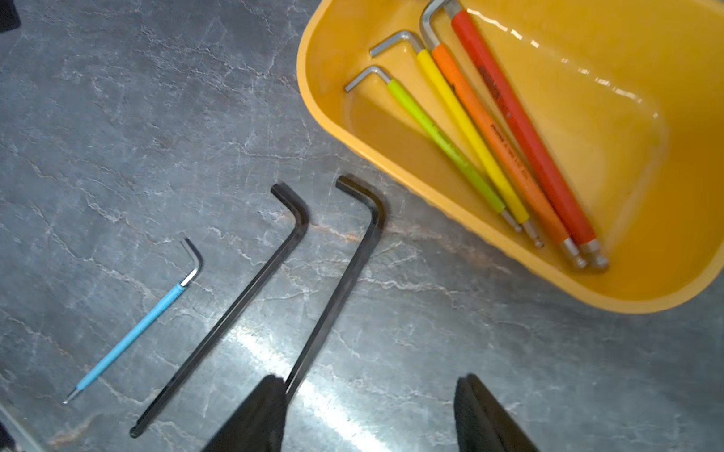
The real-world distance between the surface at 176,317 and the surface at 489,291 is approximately 23.6 centimeters.
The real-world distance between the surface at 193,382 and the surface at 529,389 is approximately 24.1 centimeters.
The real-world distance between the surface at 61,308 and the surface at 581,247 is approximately 39.5 centimeters.
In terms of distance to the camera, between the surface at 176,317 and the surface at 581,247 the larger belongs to the surface at 176,317.
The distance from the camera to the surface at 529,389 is 20.1 centimeters.
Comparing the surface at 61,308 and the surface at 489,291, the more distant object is the surface at 61,308.
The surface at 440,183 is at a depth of 22.2 centimeters.
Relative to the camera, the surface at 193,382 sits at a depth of 22.8 centimeters.
